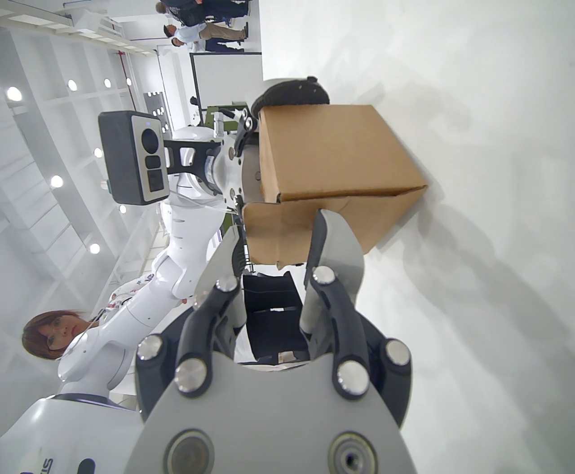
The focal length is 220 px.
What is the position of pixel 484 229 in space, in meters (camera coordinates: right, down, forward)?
(0.094, 0.002, 0.091)

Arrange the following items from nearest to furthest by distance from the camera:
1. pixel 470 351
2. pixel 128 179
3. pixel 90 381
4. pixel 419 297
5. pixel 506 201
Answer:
pixel 506 201
pixel 470 351
pixel 419 297
pixel 128 179
pixel 90 381

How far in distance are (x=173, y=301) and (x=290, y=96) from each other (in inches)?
20.15

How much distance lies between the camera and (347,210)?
0.402ft

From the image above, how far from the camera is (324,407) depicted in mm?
50

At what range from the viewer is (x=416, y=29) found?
10.5 cm

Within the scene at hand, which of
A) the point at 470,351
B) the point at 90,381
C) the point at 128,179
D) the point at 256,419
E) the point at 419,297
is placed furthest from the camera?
the point at 90,381

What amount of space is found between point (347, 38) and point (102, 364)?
0.679m

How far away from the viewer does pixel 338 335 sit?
0.214 feet

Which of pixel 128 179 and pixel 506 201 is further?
pixel 128 179

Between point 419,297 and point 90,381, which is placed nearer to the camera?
point 419,297

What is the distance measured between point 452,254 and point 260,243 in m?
0.110

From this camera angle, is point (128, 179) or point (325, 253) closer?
point (325, 253)

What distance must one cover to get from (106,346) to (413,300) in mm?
593

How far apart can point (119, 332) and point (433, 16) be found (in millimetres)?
654

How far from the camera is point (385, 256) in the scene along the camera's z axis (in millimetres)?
168

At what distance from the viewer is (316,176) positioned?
0.377 ft

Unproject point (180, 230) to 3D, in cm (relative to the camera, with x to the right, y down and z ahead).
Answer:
(-19.0, 1.0, 39.6)

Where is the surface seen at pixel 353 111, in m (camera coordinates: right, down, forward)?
(0.051, -0.081, 0.148)

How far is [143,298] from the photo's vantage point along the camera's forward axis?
0.469 metres

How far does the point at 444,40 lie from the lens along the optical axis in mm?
92

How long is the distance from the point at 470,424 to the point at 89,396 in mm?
590

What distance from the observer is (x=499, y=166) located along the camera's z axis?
8.1 cm
